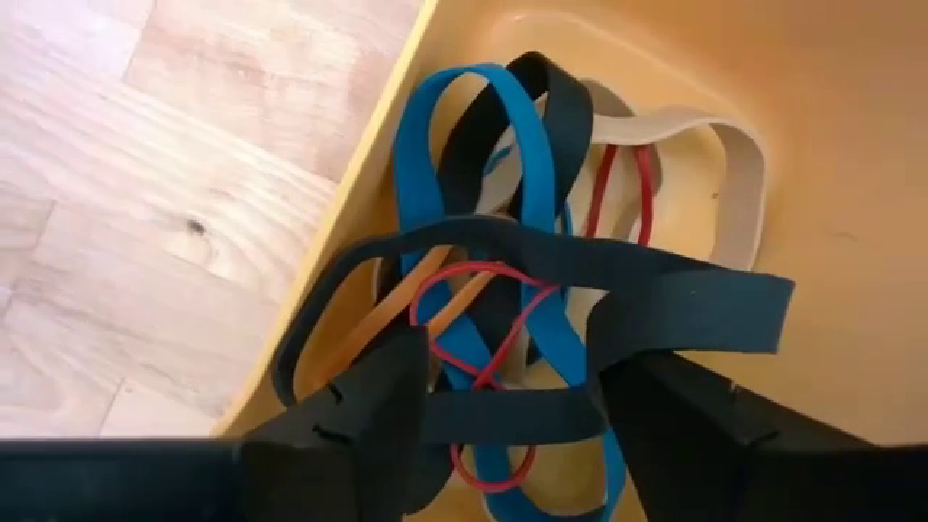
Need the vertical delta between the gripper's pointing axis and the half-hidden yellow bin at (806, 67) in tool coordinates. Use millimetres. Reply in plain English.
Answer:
In tool coordinates, the vertical delta from the gripper's pointing axis to the half-hidden yellow bin is 62 mm up.
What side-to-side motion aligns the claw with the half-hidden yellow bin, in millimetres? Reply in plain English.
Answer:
Compared with the fingertips, the half-hidden yellow bin sits off to the side by 88 mm to the right.
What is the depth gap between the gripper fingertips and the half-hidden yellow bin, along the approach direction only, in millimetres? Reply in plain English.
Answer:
Only counting the approach direction, the half-hidden yellow bin is forward of the fingertip plane by 51 mm.
